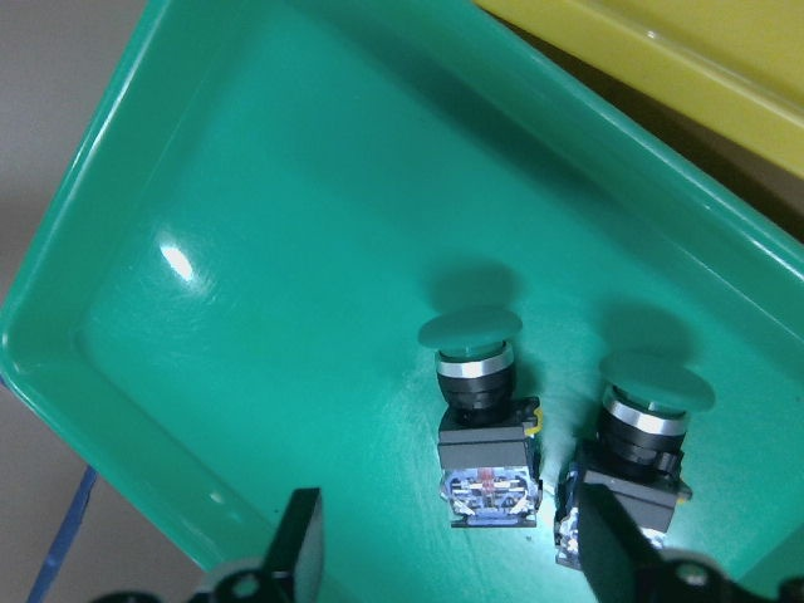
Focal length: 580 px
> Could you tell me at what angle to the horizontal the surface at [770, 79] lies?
About 6°
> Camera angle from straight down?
About 16°
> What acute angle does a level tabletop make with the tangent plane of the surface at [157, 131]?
About 74°
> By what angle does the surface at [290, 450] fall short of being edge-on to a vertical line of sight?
About 89°
